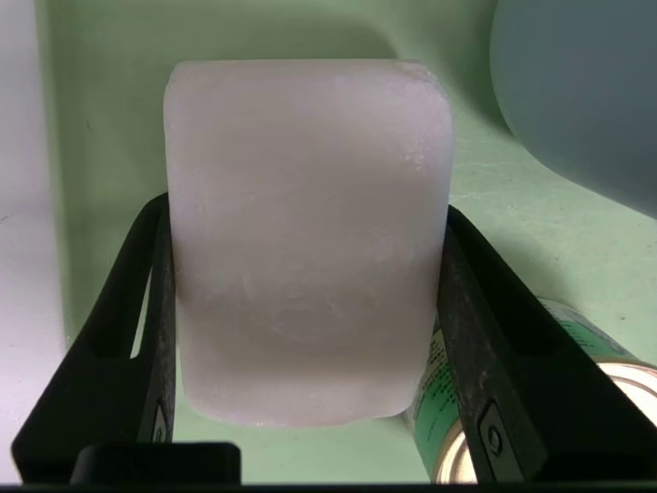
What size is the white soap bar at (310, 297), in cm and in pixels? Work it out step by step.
Real span ≈ 8.6 cm
Opposite edges: (308, 60), (312, 426)
Span in pixels = √((312 − 308)² + (426 − 60)²) = 366 px
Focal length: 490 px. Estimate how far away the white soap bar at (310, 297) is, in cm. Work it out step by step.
Depth = focal length × real span ÷ span in pixels = 490 × 8.6 ÷ 366 = 11.5 cm
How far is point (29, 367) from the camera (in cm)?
14.6
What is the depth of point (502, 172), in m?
0.126
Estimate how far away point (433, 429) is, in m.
0.119
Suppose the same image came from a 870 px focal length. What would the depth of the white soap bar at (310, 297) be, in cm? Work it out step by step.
Depth = focal length × real span ÷ span in pixels = 870 × 8.6 ÷ 366 = 20.4 cm
